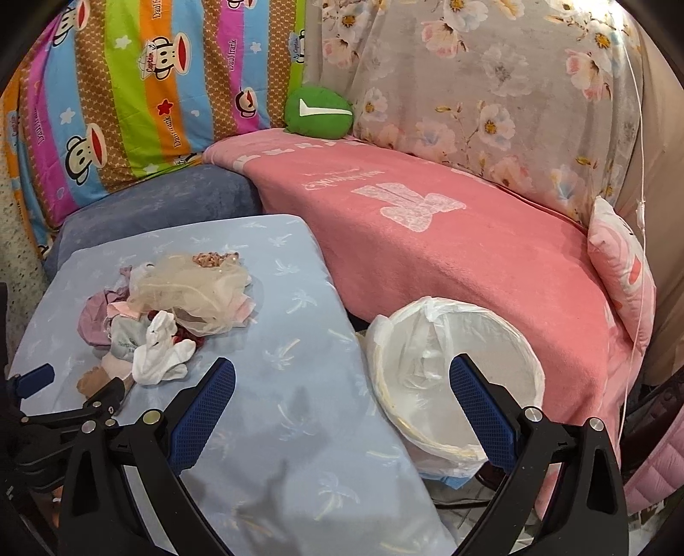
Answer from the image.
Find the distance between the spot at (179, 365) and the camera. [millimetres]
253 millimetres

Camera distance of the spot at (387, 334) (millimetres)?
330 millimetres

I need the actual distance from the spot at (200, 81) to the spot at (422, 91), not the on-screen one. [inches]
35.2 inches

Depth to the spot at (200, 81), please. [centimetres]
69.0 centimetres

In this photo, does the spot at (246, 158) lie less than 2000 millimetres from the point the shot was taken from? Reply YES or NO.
YES

